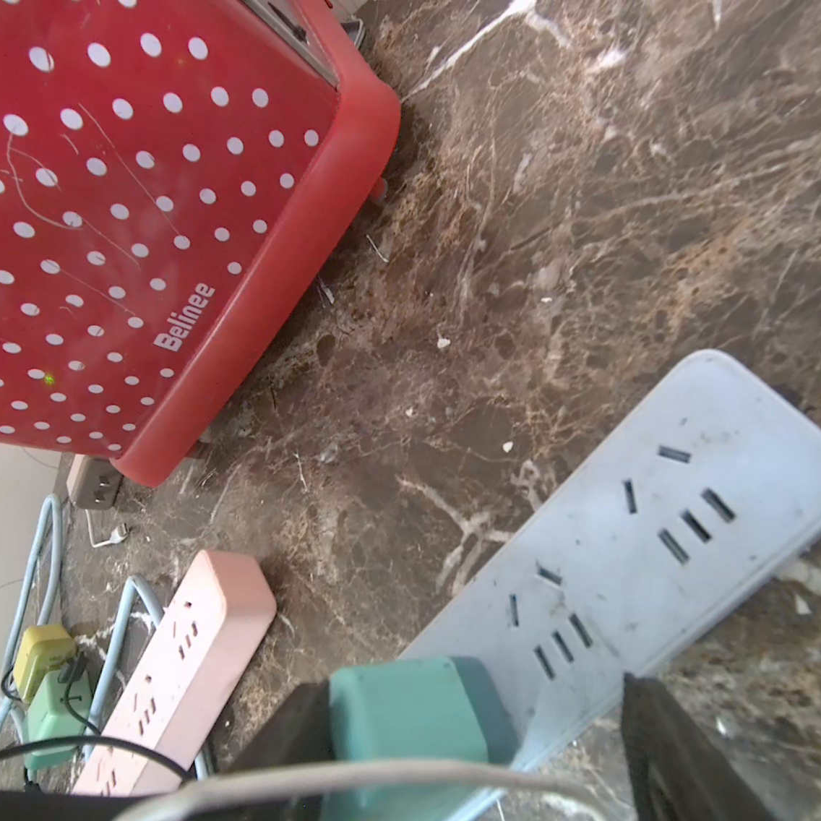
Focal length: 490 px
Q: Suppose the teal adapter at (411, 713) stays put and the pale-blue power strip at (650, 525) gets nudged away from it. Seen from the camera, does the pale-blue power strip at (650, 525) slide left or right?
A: Right
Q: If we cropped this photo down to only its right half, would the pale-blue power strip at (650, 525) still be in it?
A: Yes
